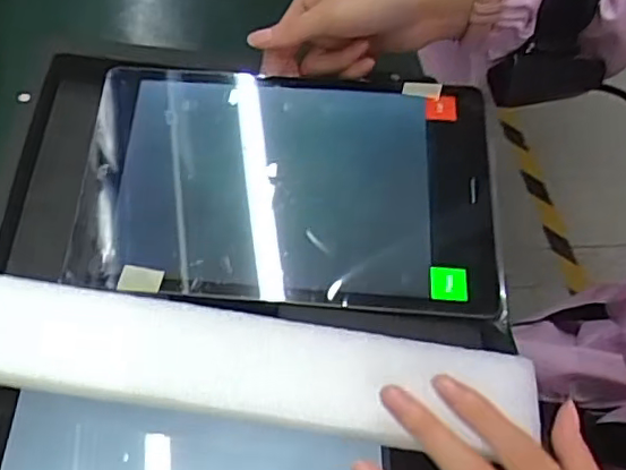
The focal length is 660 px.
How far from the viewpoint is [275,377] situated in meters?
0.318

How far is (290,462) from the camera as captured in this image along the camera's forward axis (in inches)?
12.92

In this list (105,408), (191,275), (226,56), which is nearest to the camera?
(105,408)

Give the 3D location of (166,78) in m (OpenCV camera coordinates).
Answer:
(-0.099, -0.106, 0.442)

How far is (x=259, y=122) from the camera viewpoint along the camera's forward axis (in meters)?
0.427

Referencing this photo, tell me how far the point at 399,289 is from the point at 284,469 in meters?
0.118

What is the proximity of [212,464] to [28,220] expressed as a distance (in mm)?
206

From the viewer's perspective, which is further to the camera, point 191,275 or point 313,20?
point 313,20

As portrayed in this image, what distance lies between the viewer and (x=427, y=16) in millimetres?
420

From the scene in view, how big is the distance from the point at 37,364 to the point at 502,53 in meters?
0.338

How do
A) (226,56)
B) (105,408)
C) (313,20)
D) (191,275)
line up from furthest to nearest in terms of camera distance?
(226,56) > (313,20) > (191,275) > (105,408)

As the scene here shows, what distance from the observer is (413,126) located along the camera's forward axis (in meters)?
0.425

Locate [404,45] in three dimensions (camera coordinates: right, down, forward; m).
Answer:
(0.058, -0.121, 0.435)

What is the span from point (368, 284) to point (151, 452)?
0.492ft

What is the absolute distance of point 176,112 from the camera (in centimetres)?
42.8

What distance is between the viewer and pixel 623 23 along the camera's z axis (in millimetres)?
408

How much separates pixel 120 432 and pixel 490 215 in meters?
0.241

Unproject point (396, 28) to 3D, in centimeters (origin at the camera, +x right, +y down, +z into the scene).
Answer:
(5.1, -12.8, 42.3)

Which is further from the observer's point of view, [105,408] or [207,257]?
[207,257]

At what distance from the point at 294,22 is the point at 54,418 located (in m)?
0.277

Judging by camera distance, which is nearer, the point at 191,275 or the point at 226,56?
the point at 191,275

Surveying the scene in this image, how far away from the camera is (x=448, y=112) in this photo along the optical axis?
43.1cm

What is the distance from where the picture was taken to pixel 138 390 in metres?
0.308
